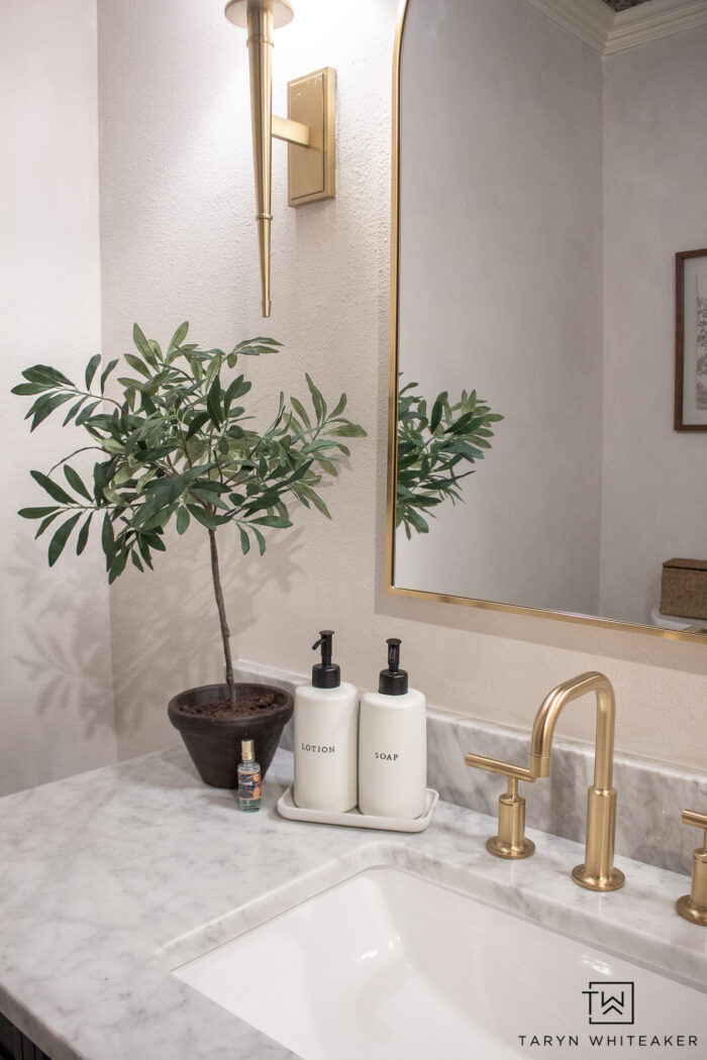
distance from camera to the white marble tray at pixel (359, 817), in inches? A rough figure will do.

55

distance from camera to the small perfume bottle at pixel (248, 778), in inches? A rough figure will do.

57

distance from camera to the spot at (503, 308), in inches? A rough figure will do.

55

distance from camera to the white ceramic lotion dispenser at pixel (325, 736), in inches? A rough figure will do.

55

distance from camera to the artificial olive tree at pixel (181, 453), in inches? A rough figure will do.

60

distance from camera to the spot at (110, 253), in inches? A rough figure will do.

75

